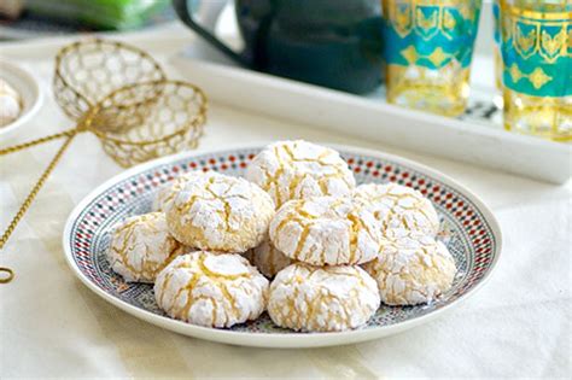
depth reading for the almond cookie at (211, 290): 60.4 cm
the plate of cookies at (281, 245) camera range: 62.0 cm
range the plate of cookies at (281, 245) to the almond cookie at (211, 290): 3.9 cm
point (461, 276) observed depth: 64.9 cm
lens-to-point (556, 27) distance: 77.0 cm
